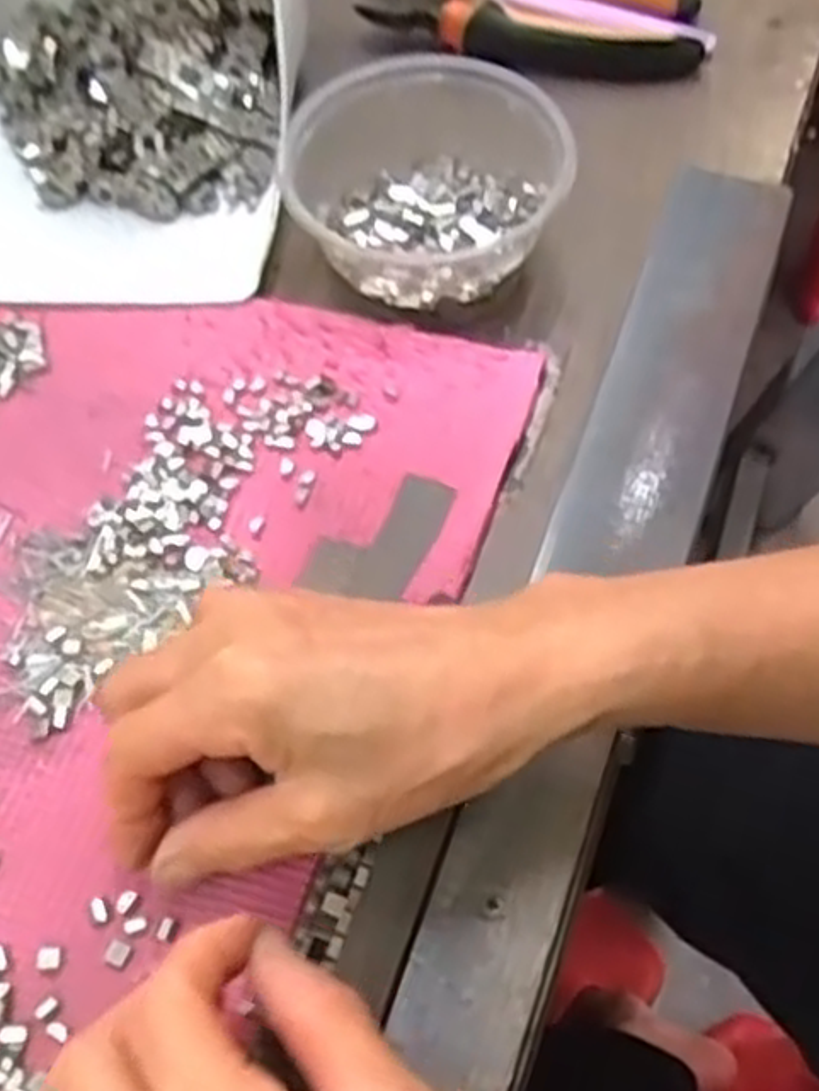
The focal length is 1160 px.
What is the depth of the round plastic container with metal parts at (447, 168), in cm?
44.6
